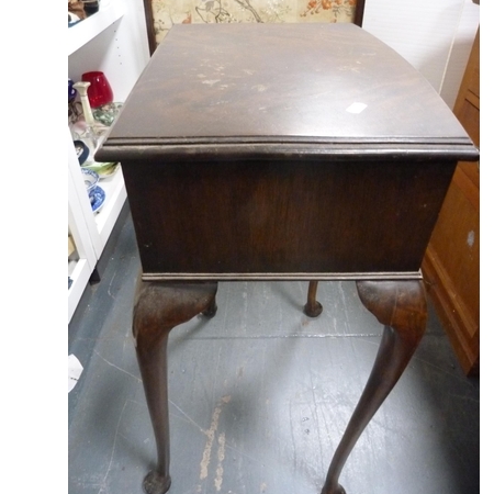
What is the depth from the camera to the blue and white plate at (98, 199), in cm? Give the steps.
Edges: (93, 185), (99, 211)
Actual size parallel to the image plane ≈ 8.4 cm
Apparent size = √((99 - 93)² + (211 - 185)²) = 27 px
Focal length ≈ 410 px
Distance from the camera = focal length × actual size / apparent size = 410 × 8.4 / 27 = 127.6 cm
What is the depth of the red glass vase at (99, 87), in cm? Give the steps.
Edges: (91, 71), (103, 106)
Actual size parallel to the image plane ≈ 13.5 cm
Apparent size = √((103 - 91)² + (106 - 71)²) = 37 px
Distance from the camera = focal length × actual size / apparent size = 410 × 13.5 / 37 = 149.6 cm
